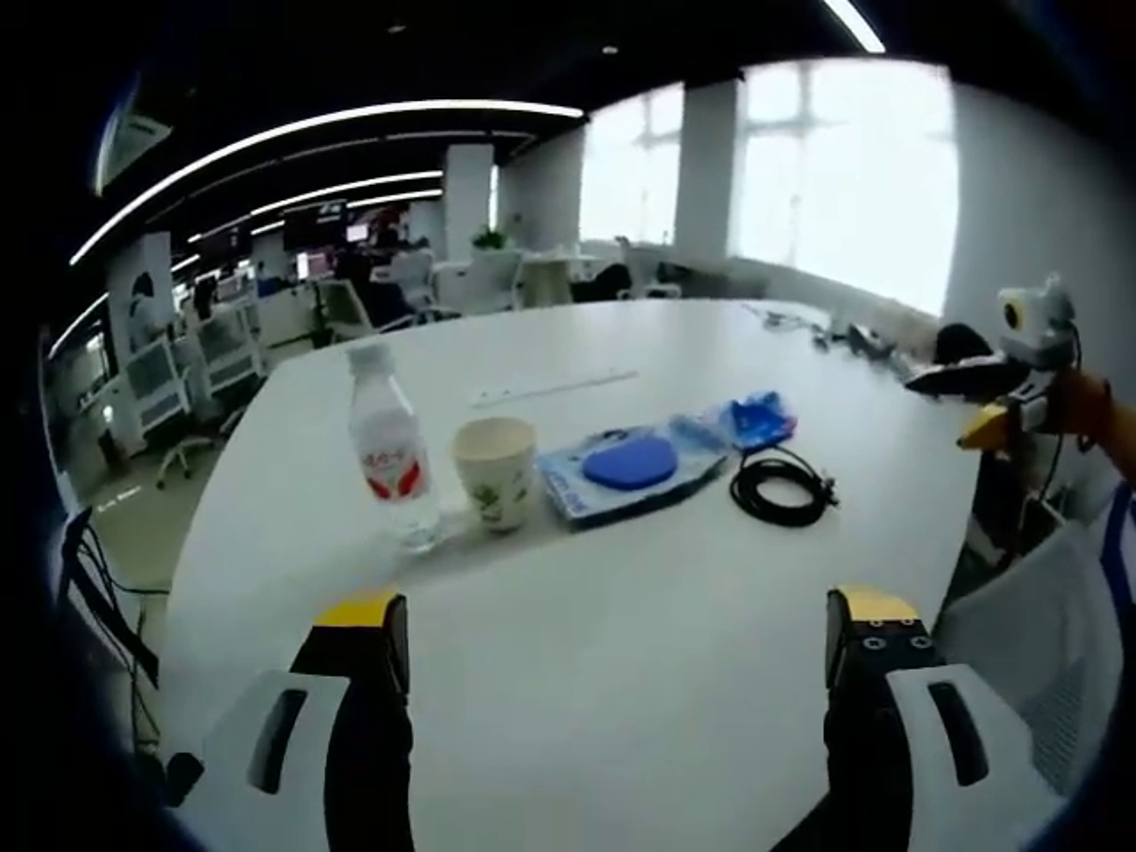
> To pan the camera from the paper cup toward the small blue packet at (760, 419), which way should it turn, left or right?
Right
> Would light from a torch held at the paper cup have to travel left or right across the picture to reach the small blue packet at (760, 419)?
Right
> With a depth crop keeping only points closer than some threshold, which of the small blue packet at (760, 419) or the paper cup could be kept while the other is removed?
The paper cup
